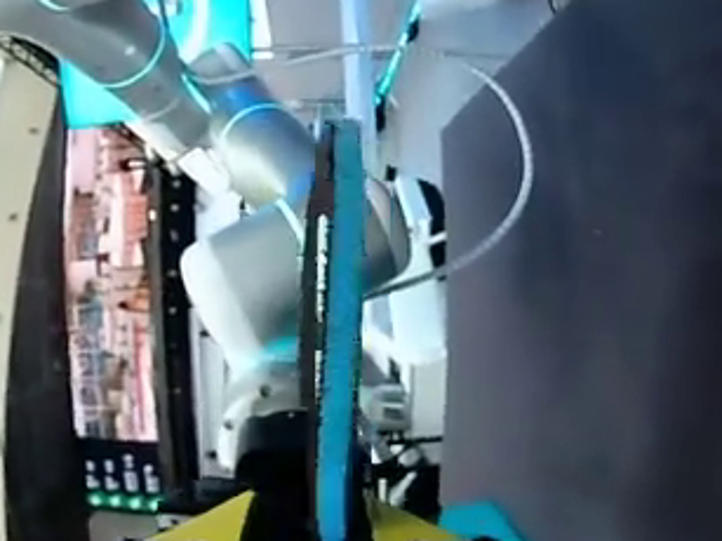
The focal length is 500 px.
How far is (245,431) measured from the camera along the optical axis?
267 mm

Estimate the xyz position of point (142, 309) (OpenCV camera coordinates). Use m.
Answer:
(-3.049, 0.519, 6.476)

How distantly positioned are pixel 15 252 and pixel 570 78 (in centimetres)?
646.0

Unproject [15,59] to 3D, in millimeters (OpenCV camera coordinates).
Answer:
(-4283, -2804, 4799)

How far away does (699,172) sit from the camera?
1.001ft

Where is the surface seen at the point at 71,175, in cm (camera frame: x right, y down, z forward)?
(-397.4, -139.9, 600.4)

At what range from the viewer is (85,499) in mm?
5984

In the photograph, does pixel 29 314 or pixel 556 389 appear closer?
pixel 556 389

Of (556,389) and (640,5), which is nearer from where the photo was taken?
(640,5)

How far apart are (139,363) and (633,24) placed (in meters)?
7.089

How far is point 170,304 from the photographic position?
687.5 centimetres

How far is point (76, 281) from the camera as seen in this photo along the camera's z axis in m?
6.050

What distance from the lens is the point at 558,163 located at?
0.531 meters

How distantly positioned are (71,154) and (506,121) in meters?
6.966

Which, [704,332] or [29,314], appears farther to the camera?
[29,314]

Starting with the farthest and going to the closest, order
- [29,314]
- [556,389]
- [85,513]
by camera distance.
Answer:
[85,513]
[29,314]
[556,389]

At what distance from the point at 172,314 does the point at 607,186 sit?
7.097 m

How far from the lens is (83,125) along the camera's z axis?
1.423 metres

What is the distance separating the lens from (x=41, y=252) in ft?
18.718

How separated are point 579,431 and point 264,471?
0.391 meters

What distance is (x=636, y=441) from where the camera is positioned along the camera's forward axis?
0.378 m

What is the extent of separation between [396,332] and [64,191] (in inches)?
250.80

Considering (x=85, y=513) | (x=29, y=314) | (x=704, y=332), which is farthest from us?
(x=85, y=513)
